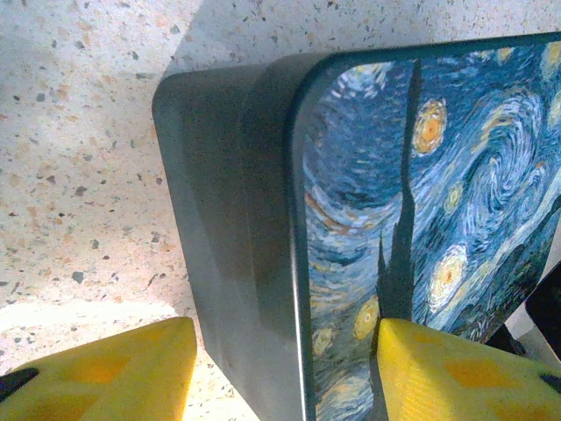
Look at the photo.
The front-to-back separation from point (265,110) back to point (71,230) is 48 millimeters.
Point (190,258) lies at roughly 123 millimeters from the camera.
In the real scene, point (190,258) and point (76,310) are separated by 40 millimeters, point to point.
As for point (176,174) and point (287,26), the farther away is point (287,26).
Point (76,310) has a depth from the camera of 113 millimeters.
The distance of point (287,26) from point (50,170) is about 97 millimeters.
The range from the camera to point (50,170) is 97 millimeters.
